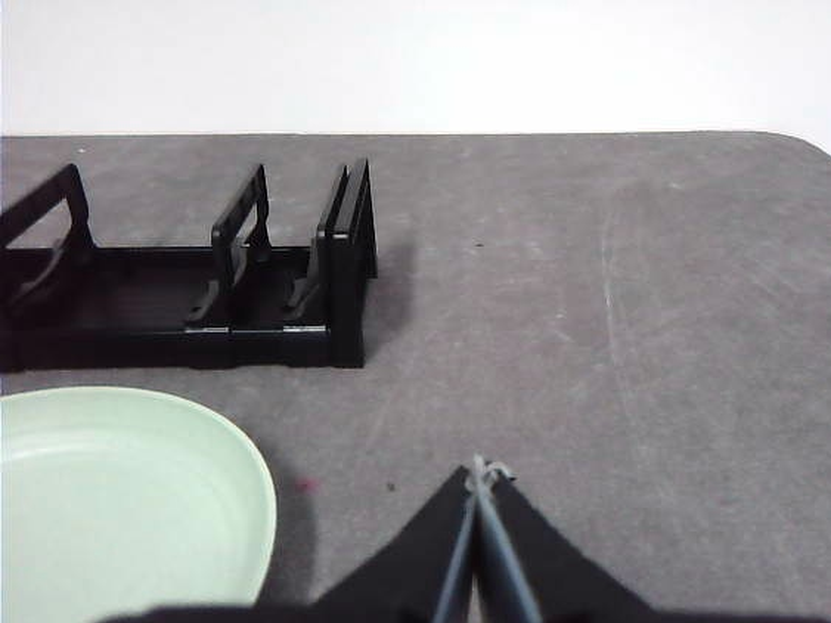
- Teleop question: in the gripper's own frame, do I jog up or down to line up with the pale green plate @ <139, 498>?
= down
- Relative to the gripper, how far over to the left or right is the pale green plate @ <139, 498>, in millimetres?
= 144 left
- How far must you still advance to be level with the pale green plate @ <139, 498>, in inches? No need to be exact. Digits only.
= 5
